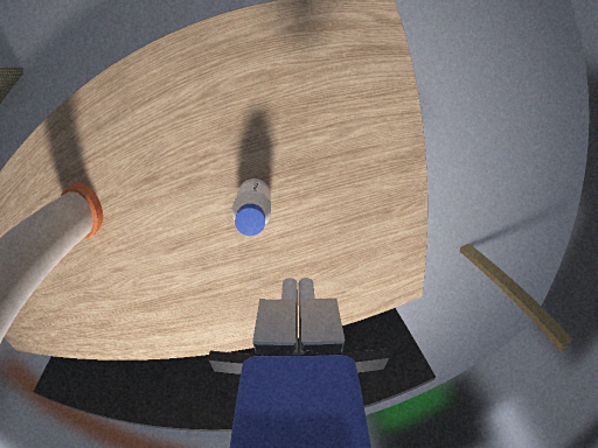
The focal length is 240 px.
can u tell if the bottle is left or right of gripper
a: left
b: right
a
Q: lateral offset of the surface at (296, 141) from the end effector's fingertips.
Left by 1 mm.
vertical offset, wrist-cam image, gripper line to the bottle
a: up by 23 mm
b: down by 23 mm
a
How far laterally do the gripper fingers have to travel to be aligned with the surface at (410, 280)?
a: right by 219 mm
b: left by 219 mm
a
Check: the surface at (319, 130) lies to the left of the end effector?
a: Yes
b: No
b
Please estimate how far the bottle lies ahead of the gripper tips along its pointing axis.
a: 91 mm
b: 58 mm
a
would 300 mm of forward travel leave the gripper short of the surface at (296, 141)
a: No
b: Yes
a
